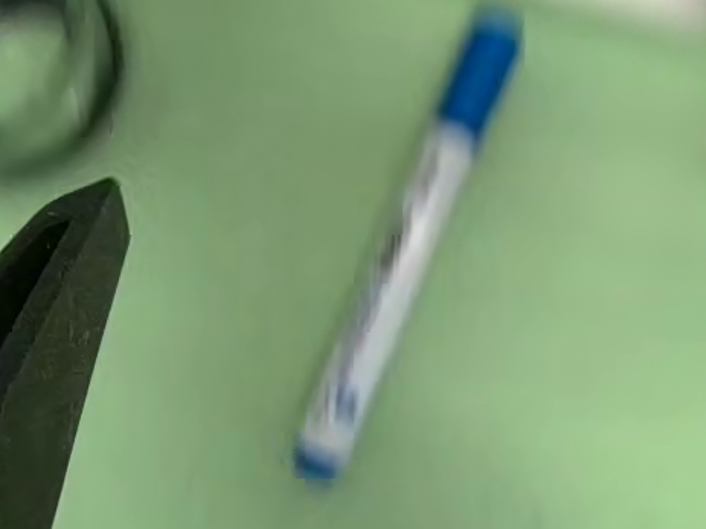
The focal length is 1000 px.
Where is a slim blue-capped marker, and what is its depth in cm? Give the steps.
Location: (403, 249)
Opposite edges: (307, 479), (505, 10)
Apparent span = √((505 - 307)² + (479 - 10)²) = 509 px
True span ≈ 15.6 cm
Distance from the camera = focal length × true span / apparent span = 1000 × 15.6 / 509 = 30.6 cm
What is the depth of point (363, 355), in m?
0.291
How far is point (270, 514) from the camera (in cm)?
30.0
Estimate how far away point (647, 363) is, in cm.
30.2
